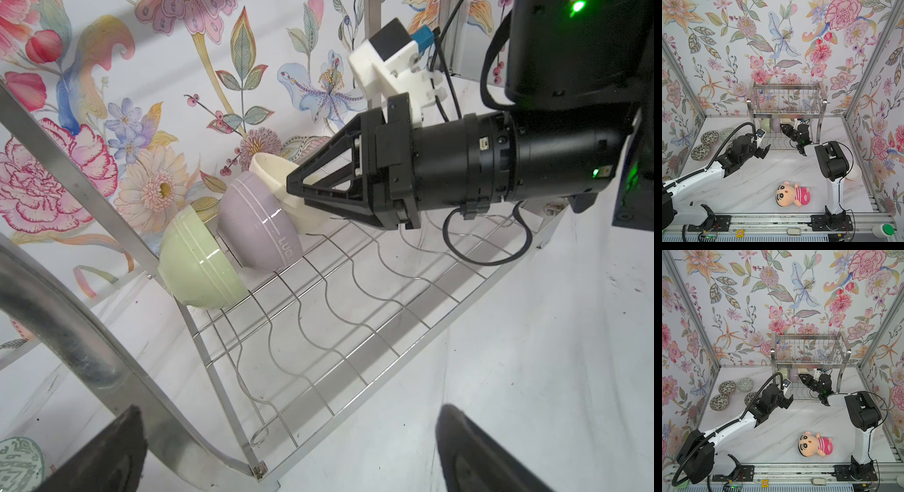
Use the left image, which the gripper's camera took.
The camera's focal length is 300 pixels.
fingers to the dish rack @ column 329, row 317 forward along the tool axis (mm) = 221
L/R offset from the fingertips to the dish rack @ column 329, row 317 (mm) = right: 49
